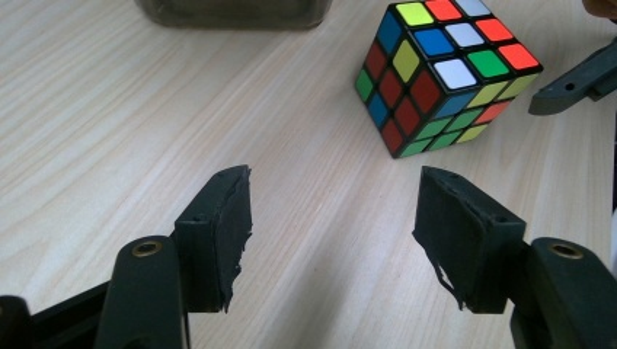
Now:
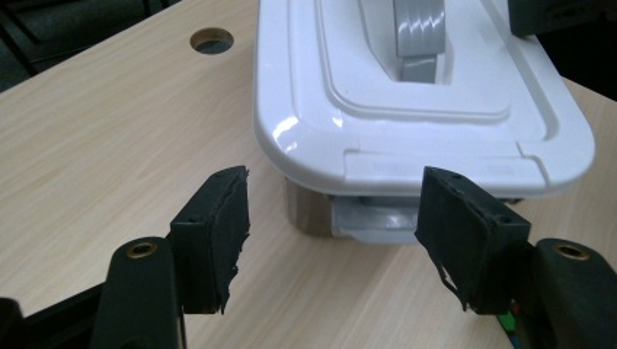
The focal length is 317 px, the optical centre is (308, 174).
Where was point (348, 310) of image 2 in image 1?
[213, 96]
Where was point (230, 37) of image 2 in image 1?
out of view
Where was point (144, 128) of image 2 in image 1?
out of view
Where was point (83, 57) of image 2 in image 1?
out of view
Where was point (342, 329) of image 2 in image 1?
[204, 114]
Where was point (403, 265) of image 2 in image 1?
[288, 55]
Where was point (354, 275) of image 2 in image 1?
[223, 65]
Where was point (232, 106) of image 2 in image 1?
out of view
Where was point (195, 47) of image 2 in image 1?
out of view
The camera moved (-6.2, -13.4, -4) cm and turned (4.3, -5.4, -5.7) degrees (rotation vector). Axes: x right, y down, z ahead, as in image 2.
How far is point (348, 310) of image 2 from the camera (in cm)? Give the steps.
Same point in image 1: (213, 96)
Lens distortion: small
Corrected for the turn = (213, 96) rotated by (-4.3, 5.4, 5.7) degrees = (253, 115)
Parallax in y = 115 - 310 = -195 px
Pixels from centre = 115 - 174 = -59 px
Depth = (focal length · move down - pixels from centre · move ahead) / parallax = (317 · (-13.4) - (-59) · (-4)) / (-195) = (-4247.8 - 236) / (-195) = -4483.8 / (-195) = 23.0 cm
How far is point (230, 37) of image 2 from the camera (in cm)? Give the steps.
Same point in image 1: out of view, so can't triangulate
Estimated depth ≈ 37.7 cm
